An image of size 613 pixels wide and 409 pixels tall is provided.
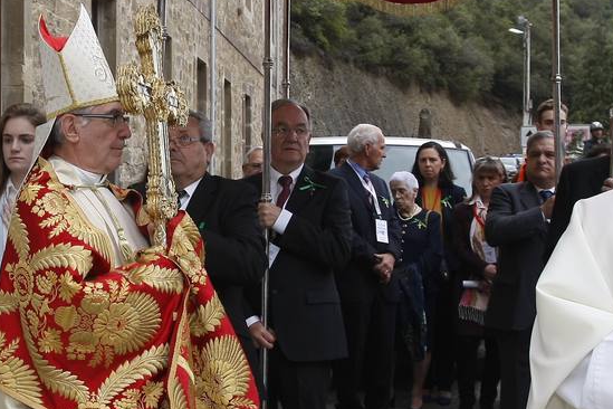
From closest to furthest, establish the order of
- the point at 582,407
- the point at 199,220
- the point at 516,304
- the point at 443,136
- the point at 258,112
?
1. the point at 582,407
2. the point at 199,220
3. the point at 516,304
4. the point at 258,112
5. the point at 443,136

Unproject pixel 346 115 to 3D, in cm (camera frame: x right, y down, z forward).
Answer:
(142, -338, 3628)

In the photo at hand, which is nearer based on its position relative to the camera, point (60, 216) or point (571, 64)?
point (60, 216)

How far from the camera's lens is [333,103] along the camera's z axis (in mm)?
35417

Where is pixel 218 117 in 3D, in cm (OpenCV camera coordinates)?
(-155, -151, 1616)

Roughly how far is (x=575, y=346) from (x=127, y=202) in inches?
56.3

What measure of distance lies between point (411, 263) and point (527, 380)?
2.47 metres

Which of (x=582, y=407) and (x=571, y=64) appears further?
(x=571, y=64)

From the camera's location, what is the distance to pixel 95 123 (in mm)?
2857

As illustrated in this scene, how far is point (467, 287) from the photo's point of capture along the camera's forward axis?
21.7ft

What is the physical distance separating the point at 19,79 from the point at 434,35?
4126cm

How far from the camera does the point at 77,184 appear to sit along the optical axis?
2.81 m

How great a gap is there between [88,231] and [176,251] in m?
0.28

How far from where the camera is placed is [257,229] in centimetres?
368

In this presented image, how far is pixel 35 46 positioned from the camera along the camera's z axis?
23.5ft

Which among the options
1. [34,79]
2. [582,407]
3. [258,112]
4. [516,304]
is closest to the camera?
[582,407]

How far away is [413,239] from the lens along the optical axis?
7.57 m

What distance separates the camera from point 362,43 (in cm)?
3982

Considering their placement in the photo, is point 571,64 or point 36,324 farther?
point 571,64

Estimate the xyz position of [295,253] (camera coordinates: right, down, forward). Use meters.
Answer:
(-0.06, 0.21, 4.01)

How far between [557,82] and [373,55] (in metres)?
35.7

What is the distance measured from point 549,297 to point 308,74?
31.3 m

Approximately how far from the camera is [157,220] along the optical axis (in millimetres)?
2880
